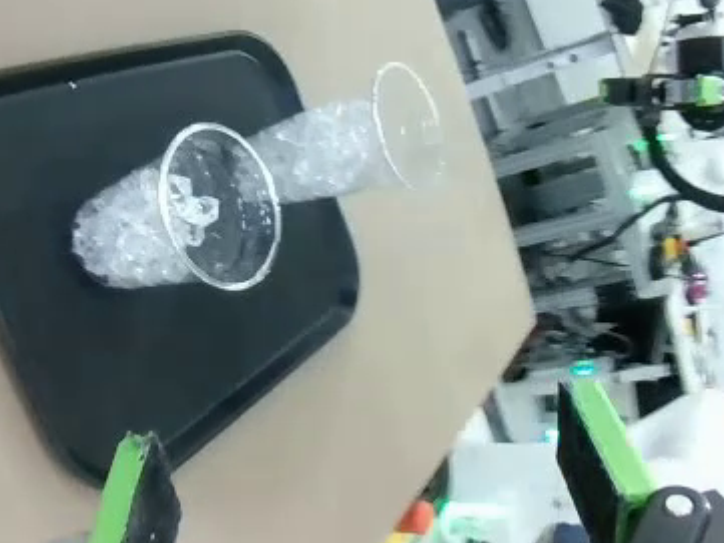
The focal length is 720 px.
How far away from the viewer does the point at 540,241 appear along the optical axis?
8.556ft

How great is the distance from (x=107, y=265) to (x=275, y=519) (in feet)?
0.813

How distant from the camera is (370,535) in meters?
0.626

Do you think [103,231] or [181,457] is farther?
[181,457]

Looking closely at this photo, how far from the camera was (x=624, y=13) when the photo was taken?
80.40 inches

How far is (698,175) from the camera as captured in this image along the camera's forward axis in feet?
7.631

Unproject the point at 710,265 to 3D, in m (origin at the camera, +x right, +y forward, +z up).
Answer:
(1.308, 2.502, 0.010)

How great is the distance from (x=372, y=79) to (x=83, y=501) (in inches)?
20.84

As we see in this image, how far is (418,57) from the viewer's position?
33.90 inches

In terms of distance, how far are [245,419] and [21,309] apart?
19.7cm

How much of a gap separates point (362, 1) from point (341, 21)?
0.211ft

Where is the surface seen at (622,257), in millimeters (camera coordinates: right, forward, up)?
(933, 2474, 43)

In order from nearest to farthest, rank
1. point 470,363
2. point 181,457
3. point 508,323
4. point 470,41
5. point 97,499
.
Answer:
point 97,499 < point 181,457 < point 470,363 < point 508,323 < point 470,41

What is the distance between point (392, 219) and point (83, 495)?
43.7 cm

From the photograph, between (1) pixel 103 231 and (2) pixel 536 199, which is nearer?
(1) pixel 103 231

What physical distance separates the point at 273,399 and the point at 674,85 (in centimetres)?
43.7

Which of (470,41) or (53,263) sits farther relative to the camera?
(470,41)

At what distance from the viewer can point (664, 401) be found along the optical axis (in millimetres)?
2769

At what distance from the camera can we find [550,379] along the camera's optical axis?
9.259 feet

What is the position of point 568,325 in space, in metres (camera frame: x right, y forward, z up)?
(0.851, 2.894, -0.229)

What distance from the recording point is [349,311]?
62.5 centimetres

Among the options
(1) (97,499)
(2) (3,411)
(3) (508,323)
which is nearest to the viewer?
(2) (3,411)

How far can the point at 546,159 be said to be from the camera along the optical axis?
2528mm
